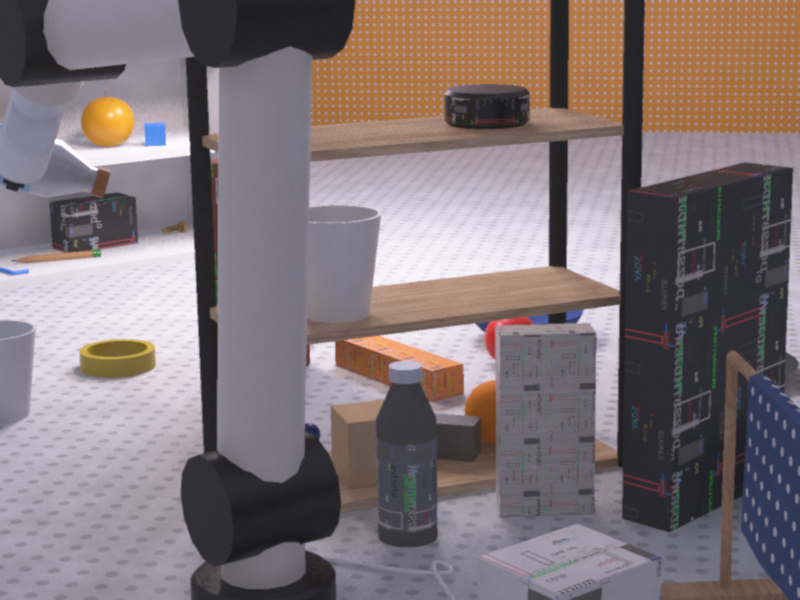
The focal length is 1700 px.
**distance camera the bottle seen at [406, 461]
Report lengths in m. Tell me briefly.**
Relative to the camera, the bottle seen at [406, 461] sits at a depth of 1.53 metres.

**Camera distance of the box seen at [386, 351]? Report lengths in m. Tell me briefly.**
The range from the camera to the box seen at [386, 351] is 2.06 metres.

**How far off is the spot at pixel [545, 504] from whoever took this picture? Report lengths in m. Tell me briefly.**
The spot at pixel [545, 504] has a depth from the camera of 1.62 metres.

